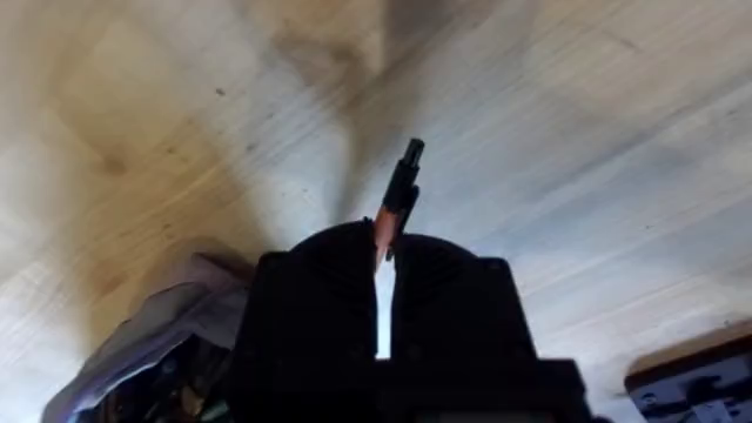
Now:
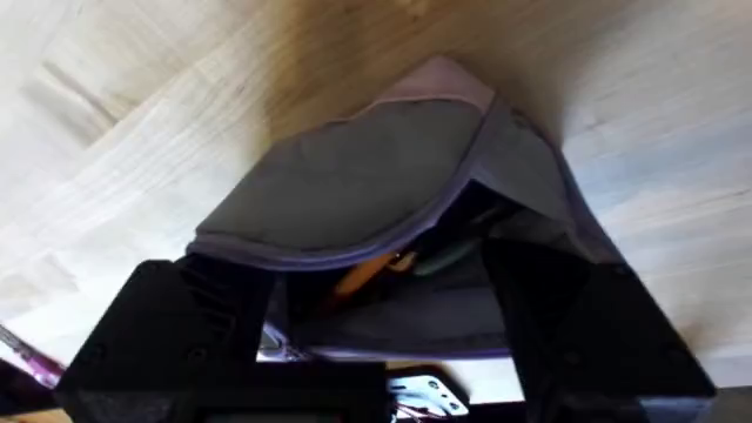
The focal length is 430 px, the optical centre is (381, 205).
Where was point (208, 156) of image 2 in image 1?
[48, 335]
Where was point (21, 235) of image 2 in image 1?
out of view
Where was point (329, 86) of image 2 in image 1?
[126, 279]
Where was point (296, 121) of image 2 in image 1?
[110, 304]
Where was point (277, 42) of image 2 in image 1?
[79, 255]
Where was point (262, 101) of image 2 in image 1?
[79, 293]
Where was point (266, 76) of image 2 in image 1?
[77, 276]
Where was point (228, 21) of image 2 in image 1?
[39, 244]
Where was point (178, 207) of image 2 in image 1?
[32, 377]
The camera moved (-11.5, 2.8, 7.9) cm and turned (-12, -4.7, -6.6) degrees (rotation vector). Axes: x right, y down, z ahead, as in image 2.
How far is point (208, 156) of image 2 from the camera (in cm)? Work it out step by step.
In image 1: (48, 335)
Lens distortion: small
Without the rotation = (48, 335) rotated by (12, 4.7, 6.6) degrees = (103, 204)
Shift in x = 103 - 208 = -105 px
Pixels from centre = 103 - 381 = -278 px
Depth = (focal length * move right - pixels from centre * move ahead) / shift = (430 * (-11.5) - (-278) * 7.9) / (-105) = (-4945 - (-2196.2)) / (-105) = -2748.8 / (-105) = 26.2 cm
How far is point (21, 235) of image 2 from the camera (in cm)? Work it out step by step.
In image 1: out of view, so can't triangulate
Depth: about 37.5 cm
